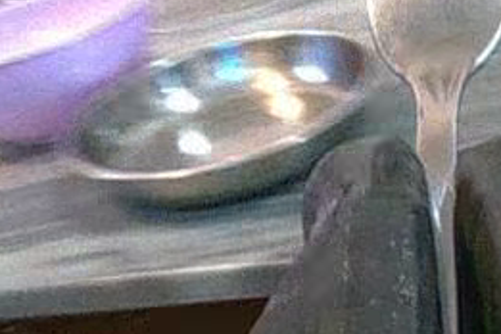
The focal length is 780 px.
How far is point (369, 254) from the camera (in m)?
0.068
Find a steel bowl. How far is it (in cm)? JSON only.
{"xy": [221, 123], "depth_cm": 39.0}
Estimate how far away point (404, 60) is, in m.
0.117
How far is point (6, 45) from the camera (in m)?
0.477
